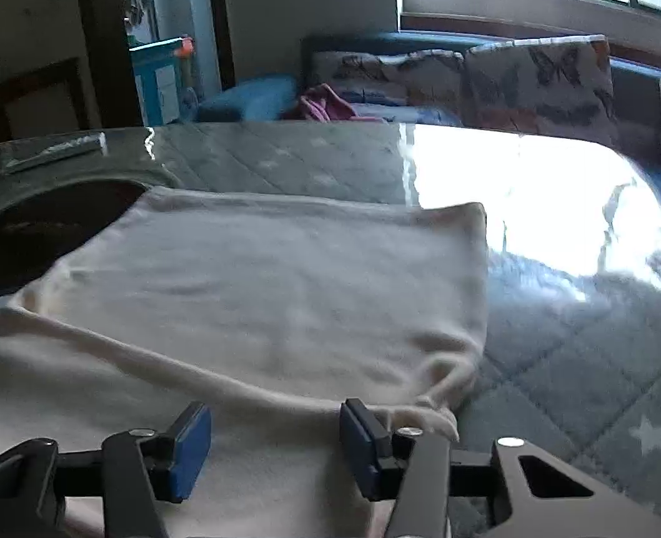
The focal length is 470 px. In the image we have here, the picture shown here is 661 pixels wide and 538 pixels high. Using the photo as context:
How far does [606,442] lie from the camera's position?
0.545ft

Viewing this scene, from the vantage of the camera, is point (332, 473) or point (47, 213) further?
point (47, 213)

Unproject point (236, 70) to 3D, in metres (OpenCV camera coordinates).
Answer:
(-0.415, -0.933, 2.001)

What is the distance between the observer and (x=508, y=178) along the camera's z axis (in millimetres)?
421

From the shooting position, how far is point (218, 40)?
1965 mm

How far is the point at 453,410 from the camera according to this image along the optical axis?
183 mm

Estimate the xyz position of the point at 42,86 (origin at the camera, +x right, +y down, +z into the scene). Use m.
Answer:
(-1.563, -1.061, 2.088)

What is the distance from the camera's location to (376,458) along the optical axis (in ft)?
0.331

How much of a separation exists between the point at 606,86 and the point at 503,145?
1.437 meters

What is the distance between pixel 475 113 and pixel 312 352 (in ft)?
5.515

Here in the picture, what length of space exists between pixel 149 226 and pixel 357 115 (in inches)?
52.12

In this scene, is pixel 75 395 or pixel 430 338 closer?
pixel 75 395

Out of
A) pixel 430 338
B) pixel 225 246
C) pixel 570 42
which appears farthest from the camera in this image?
pixel 570 42

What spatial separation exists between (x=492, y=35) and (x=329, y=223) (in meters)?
2.056

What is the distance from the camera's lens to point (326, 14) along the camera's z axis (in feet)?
5.906

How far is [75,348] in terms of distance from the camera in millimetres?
202

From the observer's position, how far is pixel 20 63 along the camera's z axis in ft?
6.816
